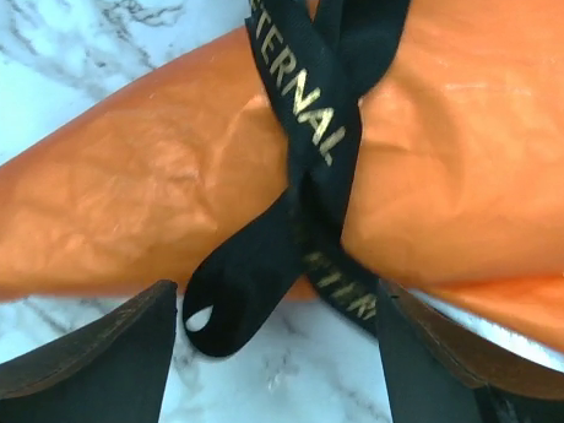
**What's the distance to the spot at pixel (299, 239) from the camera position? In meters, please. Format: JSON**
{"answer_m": 0.156}

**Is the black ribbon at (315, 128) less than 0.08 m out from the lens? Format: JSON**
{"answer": false}

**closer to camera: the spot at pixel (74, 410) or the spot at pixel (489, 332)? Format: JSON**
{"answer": "spot at pixel (74, 410)"}

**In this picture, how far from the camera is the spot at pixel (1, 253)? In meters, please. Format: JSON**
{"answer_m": 0.161}

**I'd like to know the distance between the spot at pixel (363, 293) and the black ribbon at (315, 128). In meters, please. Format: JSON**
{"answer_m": 0.061}

